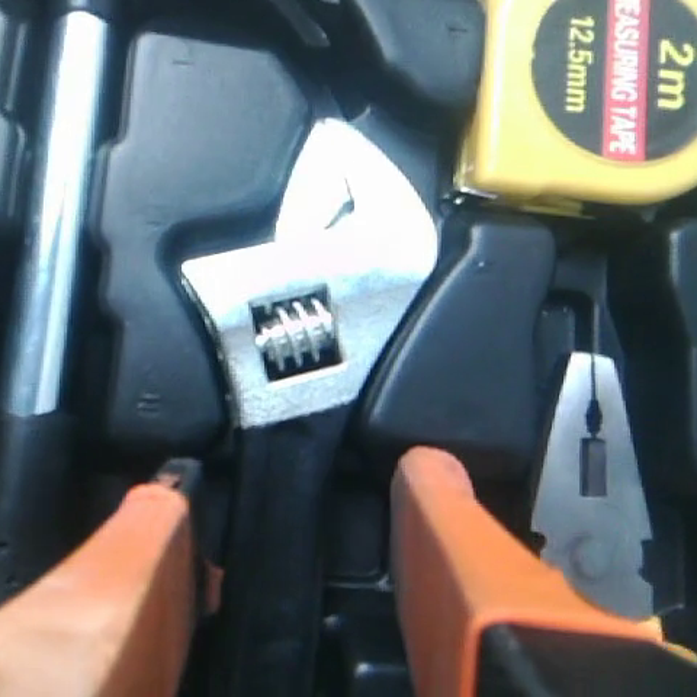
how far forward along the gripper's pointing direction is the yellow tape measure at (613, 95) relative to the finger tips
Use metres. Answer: Close to 0.054 m.
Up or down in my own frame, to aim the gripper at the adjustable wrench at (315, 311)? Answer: In the gripper's frame, the vertical direction toward the adjustable wrench at (315, 311) is up.
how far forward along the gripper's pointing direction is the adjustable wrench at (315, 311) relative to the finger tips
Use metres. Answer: Close to 0.030 m.
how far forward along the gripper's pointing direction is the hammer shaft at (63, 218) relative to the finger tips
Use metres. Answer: Close to 0.034 m.
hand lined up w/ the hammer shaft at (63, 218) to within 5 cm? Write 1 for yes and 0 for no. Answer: 0
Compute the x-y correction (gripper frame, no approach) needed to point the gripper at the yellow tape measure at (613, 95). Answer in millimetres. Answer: Move 65 mm to the right and 63 mm up.
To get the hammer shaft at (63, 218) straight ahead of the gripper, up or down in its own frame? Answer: For pointing at the hammer shaft at (63, 218), the required vertical shift in gripper coordinates is up.
